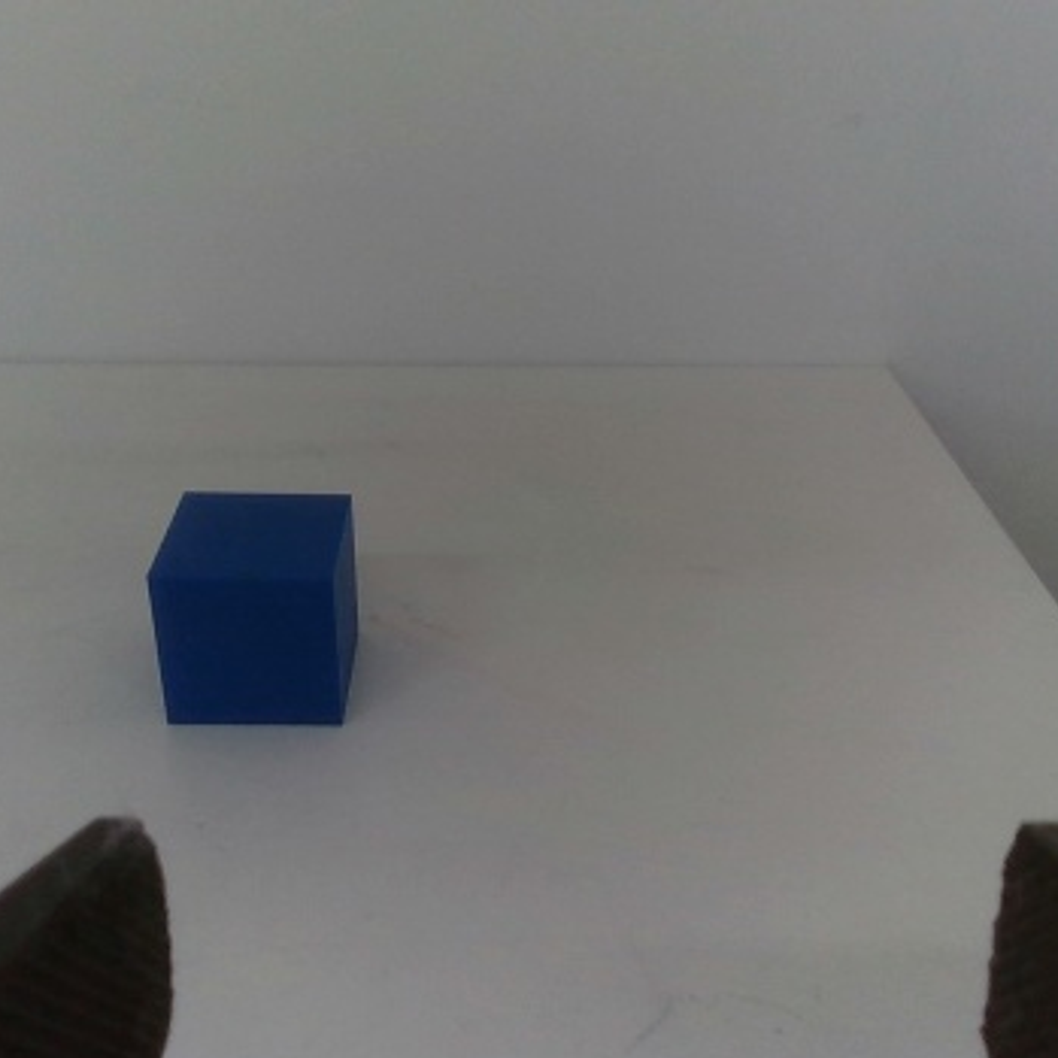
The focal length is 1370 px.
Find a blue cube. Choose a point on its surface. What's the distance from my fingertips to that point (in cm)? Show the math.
Where the fingertips would meet: at (592, 908), depth ≈ 11.9 cm
Blue cube: at (253, 610), depth ≈ 38.6 cm
Ahead = object depth - fingertip depth = 38.6 - 11.9 = 26.7 cm
Right of the fingertips ≈ -8.1 cm
Down from the fingertips ≈ -1.2 cm
Straight-line distance = √(ahead² + right² + down²) = √(26.7² + (-8.1)² + (-1.2)²) = 27.9 cm
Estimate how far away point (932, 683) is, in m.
0.44
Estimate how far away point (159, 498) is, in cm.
53.1
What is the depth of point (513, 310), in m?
0.65
